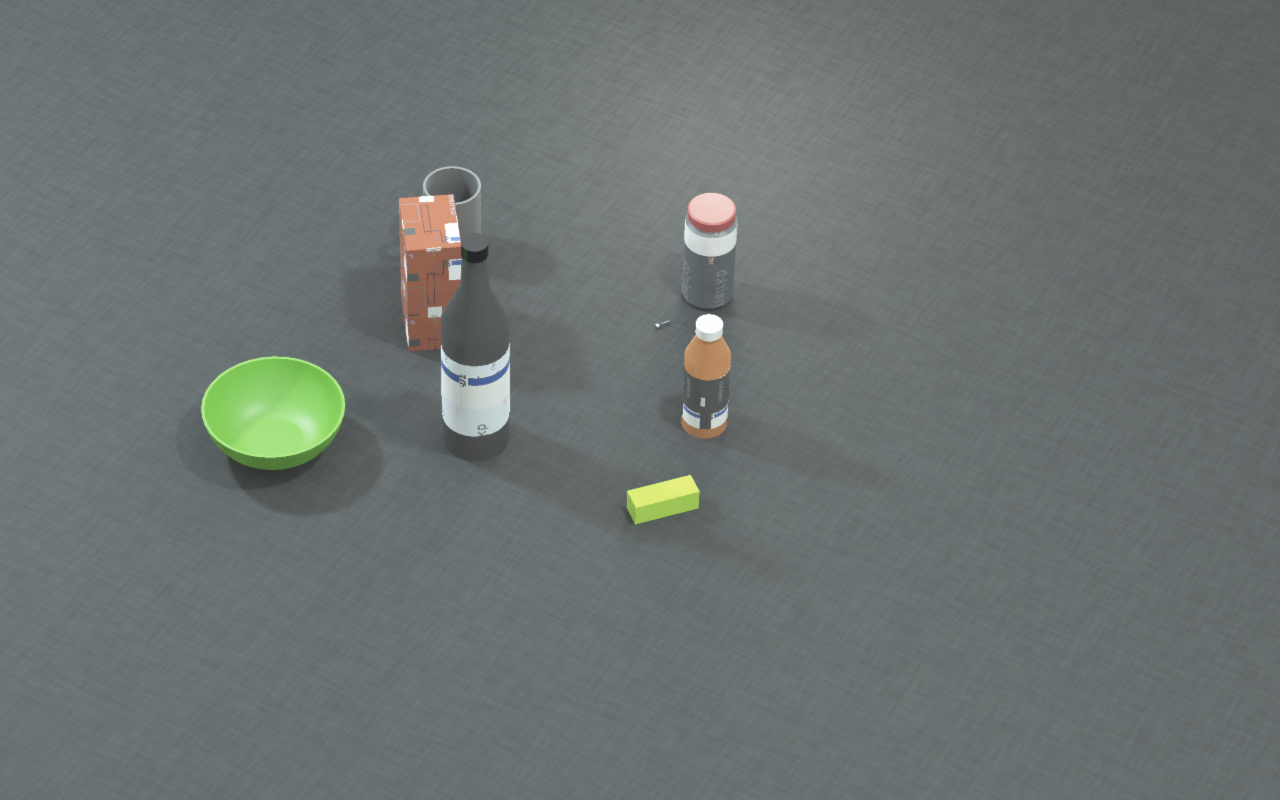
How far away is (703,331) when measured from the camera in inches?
165.87

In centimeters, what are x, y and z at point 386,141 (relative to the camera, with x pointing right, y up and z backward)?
(-31.3, 32.0, -466.6)

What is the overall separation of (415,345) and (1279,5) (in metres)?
1.285

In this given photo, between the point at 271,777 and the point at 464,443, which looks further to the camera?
the point at 464,443

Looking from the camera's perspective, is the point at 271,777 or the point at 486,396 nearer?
the point at 271,777

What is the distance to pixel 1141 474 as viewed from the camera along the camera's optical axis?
429.1cm

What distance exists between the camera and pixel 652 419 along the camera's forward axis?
433.3cm

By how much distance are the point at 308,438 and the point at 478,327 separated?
27.8 cm

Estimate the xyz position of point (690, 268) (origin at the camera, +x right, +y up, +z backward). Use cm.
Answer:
(5.9, 15.4, -442.7)

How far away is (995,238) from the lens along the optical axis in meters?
4.569

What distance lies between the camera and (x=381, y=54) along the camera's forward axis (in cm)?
478.6

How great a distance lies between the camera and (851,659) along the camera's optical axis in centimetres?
408.0

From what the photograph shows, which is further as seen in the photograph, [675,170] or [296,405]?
[675,170]

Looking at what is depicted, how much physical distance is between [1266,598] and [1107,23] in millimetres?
1003

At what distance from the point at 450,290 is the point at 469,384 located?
0.187m

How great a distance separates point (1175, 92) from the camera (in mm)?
4773

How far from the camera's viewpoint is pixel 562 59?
478.8cm
